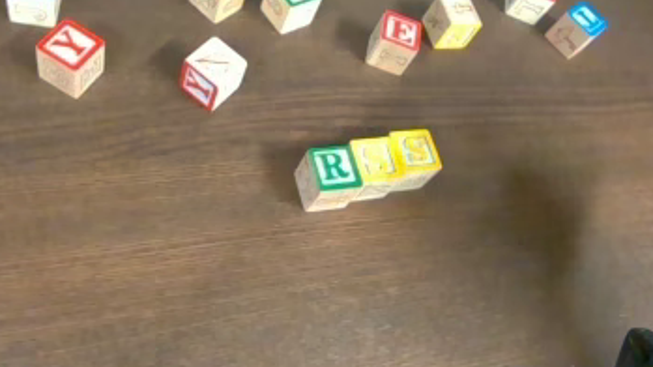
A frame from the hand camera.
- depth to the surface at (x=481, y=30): 534 millimeters
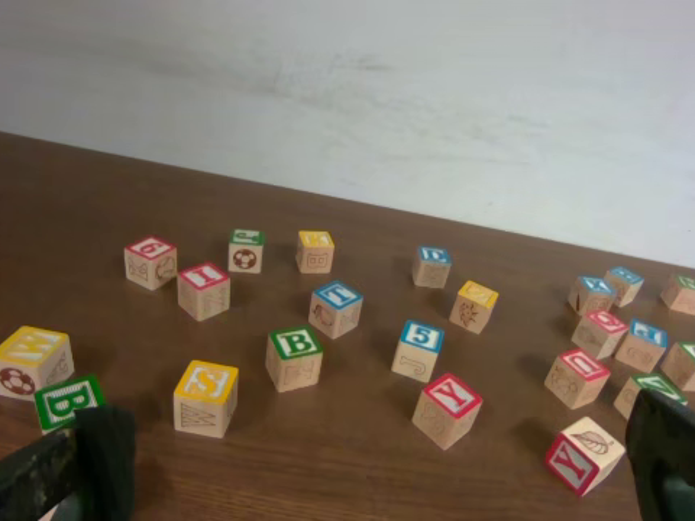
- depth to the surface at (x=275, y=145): 604 millimeters
